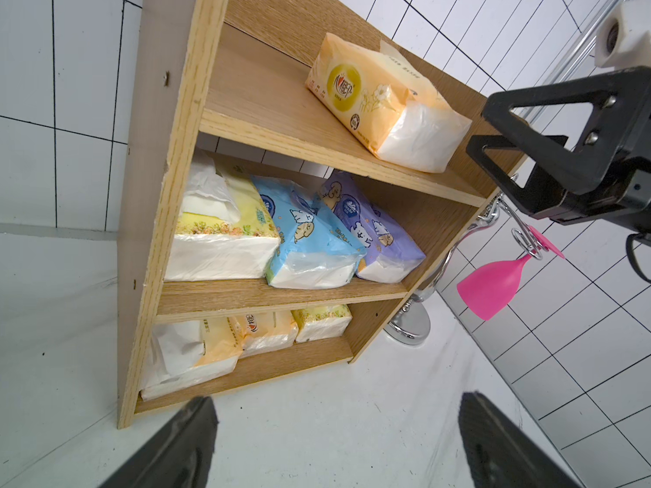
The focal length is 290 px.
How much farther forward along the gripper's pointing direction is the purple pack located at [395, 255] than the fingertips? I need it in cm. roughly 23.6 centimeters
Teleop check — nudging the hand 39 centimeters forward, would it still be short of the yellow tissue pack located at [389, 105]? no
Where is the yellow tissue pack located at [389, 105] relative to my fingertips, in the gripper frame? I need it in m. 0.043 meters right; 0.074 meters up; 0.167 meters forward
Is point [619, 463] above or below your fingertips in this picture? below
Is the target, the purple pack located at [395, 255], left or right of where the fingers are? right
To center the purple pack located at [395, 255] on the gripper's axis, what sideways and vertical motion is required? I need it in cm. 7.7 centimeters right; 8.2 centimeters down
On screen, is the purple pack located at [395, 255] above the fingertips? yes
